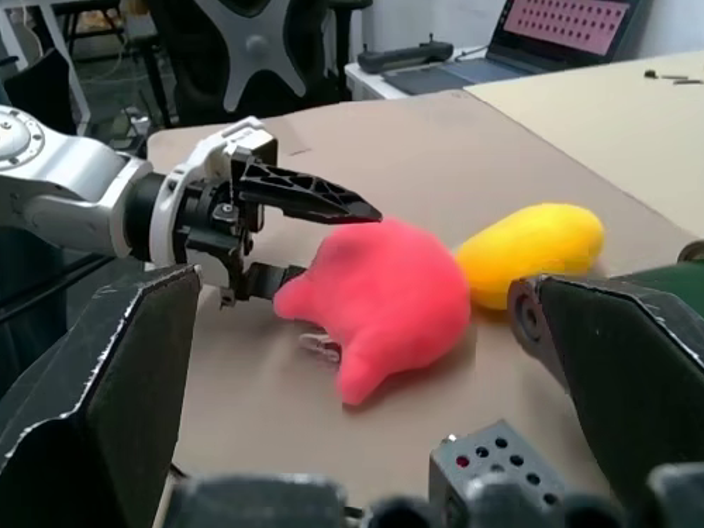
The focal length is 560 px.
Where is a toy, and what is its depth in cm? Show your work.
Pixel: (385, 287)
Edges: (328, 236), (425, 365)
Apparent size = sqrt((425 - 328)**2 + (365 - 236)**2) = 161 px
Real size ~ 8.7 cm
Distance from the camera = focal length * real size / apparent size = 560 * 8.7 / 161 = 30.3 cm
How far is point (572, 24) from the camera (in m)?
0.994
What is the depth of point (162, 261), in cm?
30.7
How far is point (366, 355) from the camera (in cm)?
28.2
